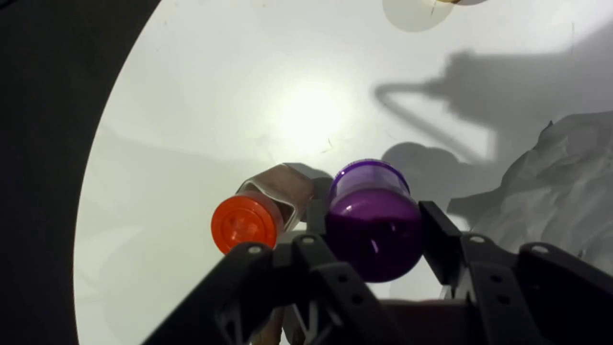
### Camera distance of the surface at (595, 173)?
213 millimeters

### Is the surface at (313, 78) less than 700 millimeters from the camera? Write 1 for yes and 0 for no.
1

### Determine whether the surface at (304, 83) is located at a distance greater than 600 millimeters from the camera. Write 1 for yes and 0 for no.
0

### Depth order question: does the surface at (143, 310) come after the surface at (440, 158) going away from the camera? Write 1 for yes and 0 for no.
1

